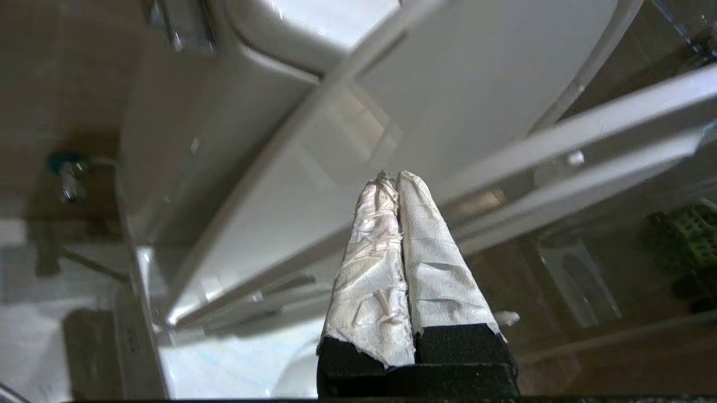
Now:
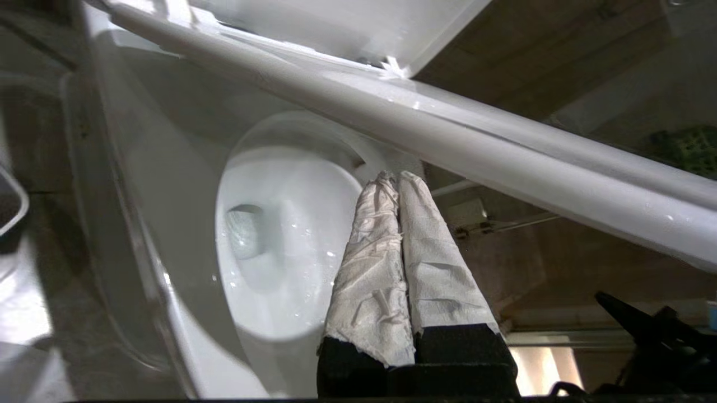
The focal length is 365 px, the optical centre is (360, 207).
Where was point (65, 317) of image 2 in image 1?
out of view
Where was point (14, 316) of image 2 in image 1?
out of view
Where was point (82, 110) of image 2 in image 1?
[129, 318]
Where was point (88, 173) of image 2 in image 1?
[137, 376]
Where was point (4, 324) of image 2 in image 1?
out of view
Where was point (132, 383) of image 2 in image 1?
out of view
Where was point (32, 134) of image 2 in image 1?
[89, 351]
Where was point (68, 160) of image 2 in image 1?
[118, 365]
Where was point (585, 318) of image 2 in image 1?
out of view
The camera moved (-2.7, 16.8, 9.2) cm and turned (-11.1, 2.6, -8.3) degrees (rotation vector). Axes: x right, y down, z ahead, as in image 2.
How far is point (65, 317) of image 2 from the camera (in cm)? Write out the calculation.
Match in image 1: out of view, so can't triangulate
Estimated depth ≈ 52.7 cm
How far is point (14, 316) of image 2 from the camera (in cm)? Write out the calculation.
Match in image 1: out of view, so can't triangulate
Estimated depth ≈ 49.4 cm
